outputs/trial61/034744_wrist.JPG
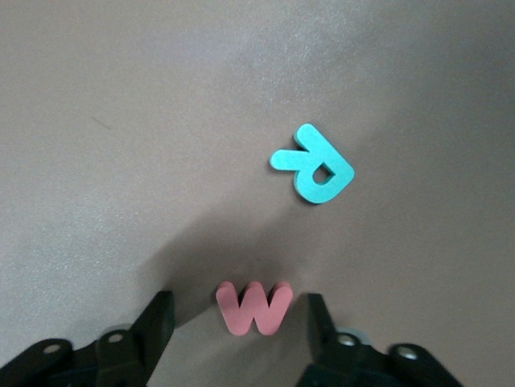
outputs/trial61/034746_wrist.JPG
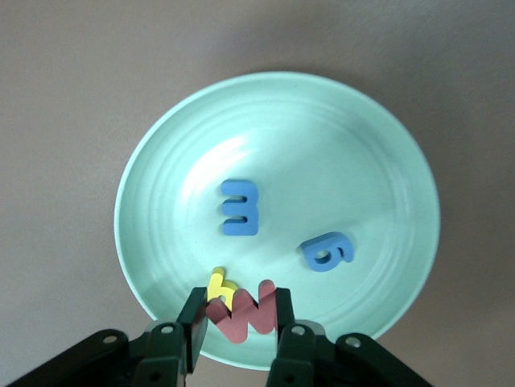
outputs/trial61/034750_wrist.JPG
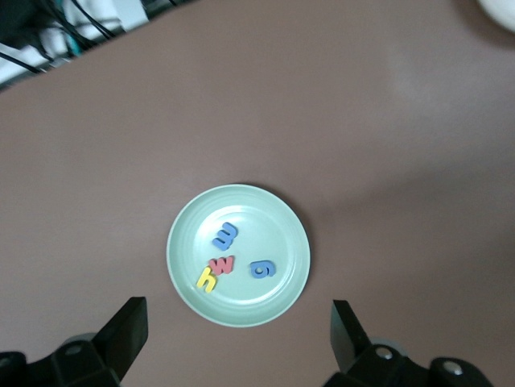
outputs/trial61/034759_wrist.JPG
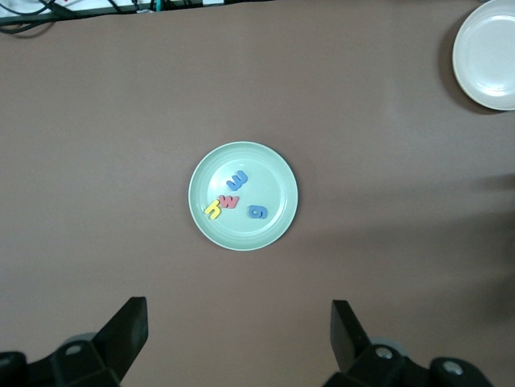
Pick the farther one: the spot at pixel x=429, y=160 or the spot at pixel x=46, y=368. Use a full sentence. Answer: Measured from the camera, the farther of the spot at pixel x=429, y=160 and the spot at pixel x=46, y=368 is the spot at pixel x=429, y=160.
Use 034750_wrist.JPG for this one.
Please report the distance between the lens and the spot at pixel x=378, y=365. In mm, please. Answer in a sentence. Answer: The camera's distance to the spot at pixel x=378, y=365 comes out to 98 mm.
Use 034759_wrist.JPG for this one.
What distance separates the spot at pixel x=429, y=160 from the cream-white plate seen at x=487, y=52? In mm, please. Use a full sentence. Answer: Taking depth into account, the spot at pixel x=429, y=160 and the cream-white plate seen at x=487, y=52 are 225 mm apart.
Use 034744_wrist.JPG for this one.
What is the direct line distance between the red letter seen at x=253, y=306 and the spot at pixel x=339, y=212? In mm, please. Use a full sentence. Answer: The red letter seen at x=253, y=306 and the spot at pixel x=339, y=212 sit about 61 mm from each other.
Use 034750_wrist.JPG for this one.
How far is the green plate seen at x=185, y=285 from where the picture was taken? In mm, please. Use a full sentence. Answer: The green plate seen at x=185, y=285 appears at a camera distance of 449 mm.
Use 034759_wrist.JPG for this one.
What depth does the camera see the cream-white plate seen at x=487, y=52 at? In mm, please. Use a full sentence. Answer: Looking through the camera, the cream-white plate seen at x=487, y=52 is about 575 mm away.
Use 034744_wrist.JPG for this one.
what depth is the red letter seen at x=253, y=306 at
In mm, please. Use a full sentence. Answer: In camera coordinates, the red letter seen at x=253, y=306 has a depth of 146 mm.
